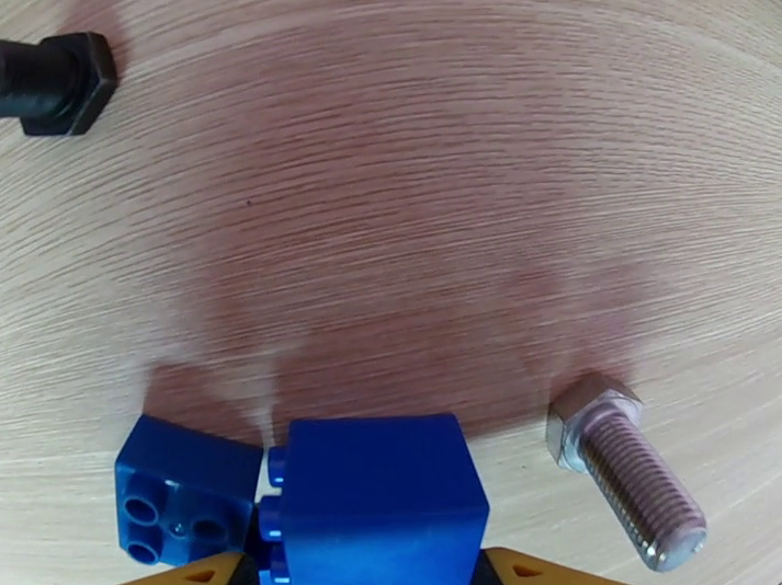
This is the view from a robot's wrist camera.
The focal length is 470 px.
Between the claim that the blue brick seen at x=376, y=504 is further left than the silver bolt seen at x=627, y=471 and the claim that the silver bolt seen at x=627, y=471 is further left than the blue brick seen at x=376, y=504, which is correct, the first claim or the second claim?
the first claim

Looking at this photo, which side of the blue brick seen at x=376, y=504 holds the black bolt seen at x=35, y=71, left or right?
left

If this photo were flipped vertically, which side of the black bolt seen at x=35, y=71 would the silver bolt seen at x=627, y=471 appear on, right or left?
right

